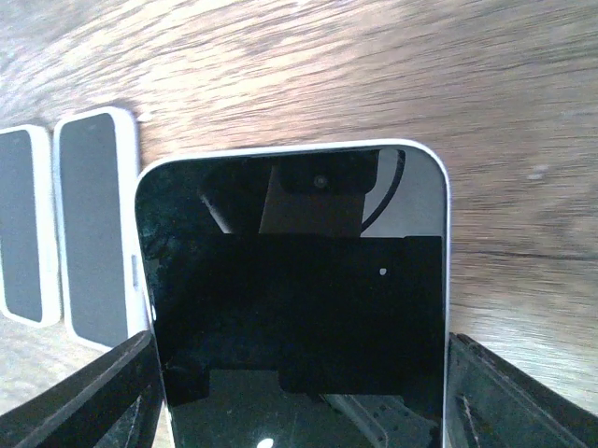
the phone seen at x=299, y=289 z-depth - 8 centimetres
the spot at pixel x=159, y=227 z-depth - 8 centimetres
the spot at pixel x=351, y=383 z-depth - 9 centimetres
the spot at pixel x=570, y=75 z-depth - 11 centimetres
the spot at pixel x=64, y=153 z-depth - 24 centimetres
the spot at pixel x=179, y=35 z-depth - 20 centimetres
